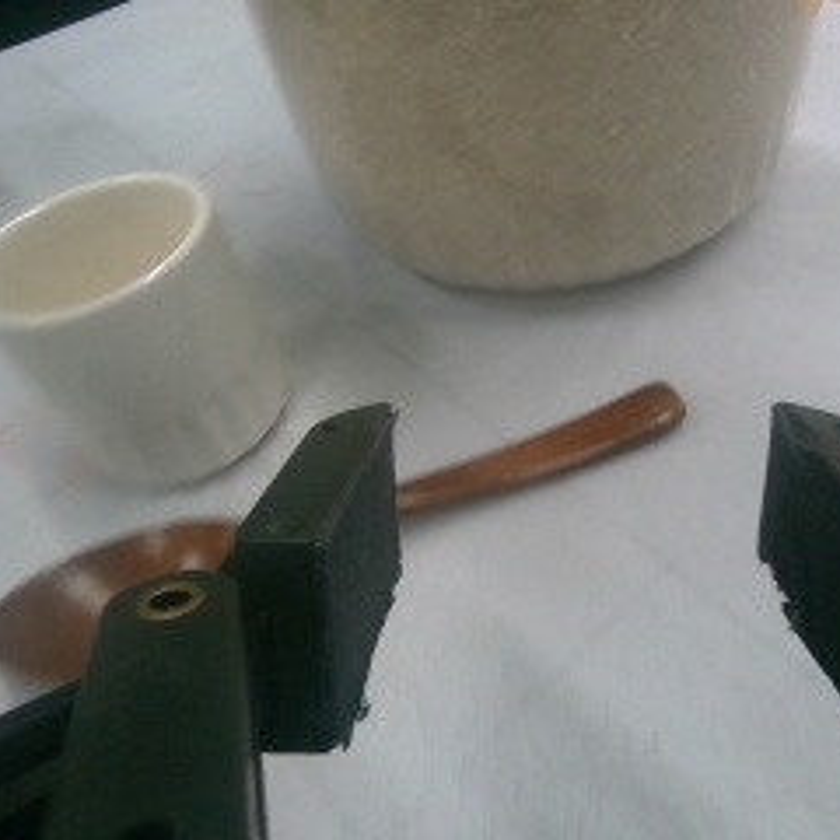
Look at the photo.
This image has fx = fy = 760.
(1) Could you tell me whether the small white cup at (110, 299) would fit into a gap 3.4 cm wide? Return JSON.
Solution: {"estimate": false}
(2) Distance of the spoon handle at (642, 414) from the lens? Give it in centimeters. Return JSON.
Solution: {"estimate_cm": 21.5}
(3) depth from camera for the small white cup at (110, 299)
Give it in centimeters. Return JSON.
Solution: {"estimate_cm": 17.4}
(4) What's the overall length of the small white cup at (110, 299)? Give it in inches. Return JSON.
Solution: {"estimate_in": 3.4}
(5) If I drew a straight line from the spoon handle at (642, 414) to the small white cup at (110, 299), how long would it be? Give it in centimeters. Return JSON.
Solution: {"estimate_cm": 13.8}
